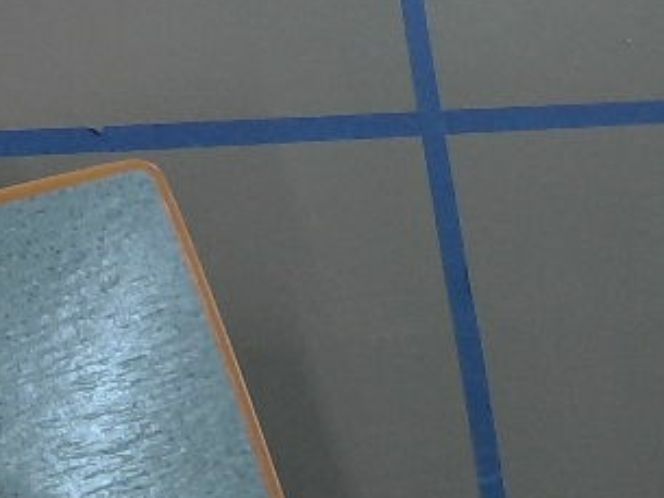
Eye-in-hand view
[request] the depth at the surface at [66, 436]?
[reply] ~29.9 centimetres
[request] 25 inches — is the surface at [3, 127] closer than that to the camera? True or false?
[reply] true
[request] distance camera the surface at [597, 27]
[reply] ~44.9 centimetres
